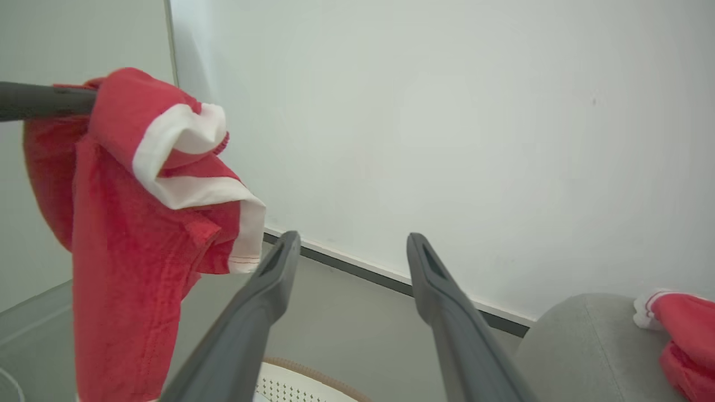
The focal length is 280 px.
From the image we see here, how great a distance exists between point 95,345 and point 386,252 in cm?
72.0

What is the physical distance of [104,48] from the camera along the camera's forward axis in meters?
0.570

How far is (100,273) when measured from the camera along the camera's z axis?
16.3 centimetres

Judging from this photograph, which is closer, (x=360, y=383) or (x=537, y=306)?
(x=360, y=383)

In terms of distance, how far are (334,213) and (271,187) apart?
25.3 cm

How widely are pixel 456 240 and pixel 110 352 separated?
70.0cm

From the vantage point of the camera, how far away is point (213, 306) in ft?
2.495

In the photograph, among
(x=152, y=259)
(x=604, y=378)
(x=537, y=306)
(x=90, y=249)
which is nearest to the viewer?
(x=90, y=249)

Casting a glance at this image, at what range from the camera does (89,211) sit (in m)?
0.155

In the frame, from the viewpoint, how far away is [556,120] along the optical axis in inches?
21.11

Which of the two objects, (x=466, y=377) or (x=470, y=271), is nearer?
(x=466, y=377)

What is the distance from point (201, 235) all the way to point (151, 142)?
65 mm

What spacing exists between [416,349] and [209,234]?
640 millimetres

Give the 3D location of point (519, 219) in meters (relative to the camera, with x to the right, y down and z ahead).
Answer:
(0.384, -0.005, 0.638)

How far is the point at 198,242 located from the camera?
0.604ft

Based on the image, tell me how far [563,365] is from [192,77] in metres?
1.202

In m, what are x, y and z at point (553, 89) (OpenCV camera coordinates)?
(0.385, -0.260, 0.518)

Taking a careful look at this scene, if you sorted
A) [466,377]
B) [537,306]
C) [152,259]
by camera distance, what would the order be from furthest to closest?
1. [537,306]
2. [152,259]
3. [466,377]

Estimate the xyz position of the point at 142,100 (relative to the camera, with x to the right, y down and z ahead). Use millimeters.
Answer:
(-122, -69, 150)

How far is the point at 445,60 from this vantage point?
1.903 ft

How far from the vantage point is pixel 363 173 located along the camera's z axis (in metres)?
0.768

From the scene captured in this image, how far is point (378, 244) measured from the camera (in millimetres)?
839

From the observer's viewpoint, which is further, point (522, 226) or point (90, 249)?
point (522, 226)
